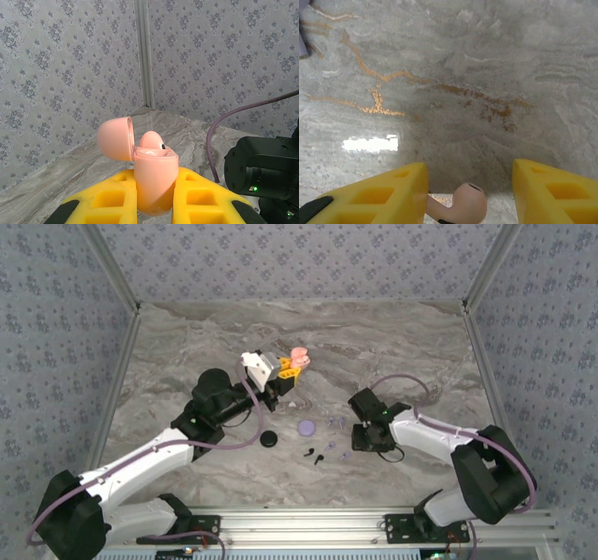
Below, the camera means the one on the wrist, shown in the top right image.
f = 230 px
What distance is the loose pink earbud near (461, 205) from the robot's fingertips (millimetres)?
14 millimeters
